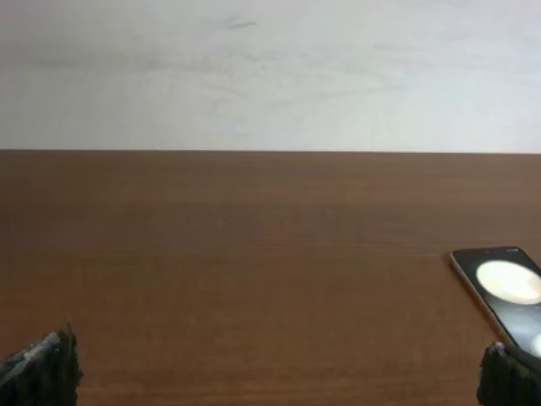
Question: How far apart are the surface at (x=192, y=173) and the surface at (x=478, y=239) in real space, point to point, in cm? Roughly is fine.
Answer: Approximately 35 cm

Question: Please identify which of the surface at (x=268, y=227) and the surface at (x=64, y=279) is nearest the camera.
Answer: The surface at (x=64, y=279)

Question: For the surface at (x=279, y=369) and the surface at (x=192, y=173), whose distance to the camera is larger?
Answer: The surface at (x=192, y=173)

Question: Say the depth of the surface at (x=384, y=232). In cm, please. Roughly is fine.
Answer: Approximately 45 cm

